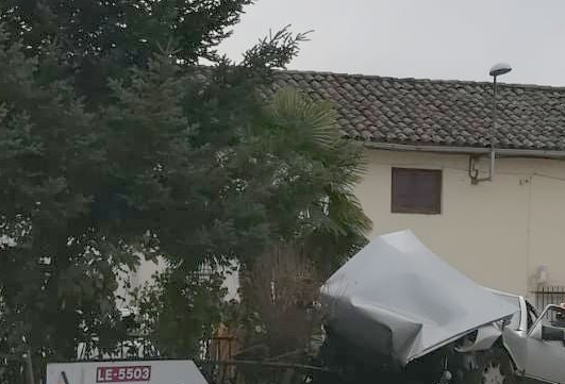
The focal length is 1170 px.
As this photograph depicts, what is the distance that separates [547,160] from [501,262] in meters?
2.41

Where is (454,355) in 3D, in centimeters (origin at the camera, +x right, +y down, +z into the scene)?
(155, 147, 1040)

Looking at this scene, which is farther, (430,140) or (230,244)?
(430,140)

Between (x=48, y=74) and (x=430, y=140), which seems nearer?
(x=48, y=74)

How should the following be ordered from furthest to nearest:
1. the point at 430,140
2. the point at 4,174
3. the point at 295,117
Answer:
1. the point at 430,140
2. the point at 295,117
3. the point at 4,174

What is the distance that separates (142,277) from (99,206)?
107 cm

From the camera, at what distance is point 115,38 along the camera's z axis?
10920 millimetres

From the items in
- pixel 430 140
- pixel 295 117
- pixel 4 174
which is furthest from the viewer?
pixel 430 140

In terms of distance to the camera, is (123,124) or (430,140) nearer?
(123,124)

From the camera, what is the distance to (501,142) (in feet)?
79.9

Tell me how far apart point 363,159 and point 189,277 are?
163 inches

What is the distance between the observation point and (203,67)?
1123cm

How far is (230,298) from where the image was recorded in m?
11.4

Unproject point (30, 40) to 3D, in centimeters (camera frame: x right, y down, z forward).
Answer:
(-231, -138, 1093)

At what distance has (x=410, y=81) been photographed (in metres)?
27.0

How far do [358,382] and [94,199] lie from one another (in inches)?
116

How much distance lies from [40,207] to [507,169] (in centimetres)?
1626

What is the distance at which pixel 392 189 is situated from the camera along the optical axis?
24063 millimetres

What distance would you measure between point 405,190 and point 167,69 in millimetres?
14776

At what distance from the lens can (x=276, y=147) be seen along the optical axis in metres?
12.4

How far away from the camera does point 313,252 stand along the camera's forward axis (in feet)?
43.3

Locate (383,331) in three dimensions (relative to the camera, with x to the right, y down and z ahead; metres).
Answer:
(0.88, 1.22, 10.15)

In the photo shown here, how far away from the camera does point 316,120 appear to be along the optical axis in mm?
13270
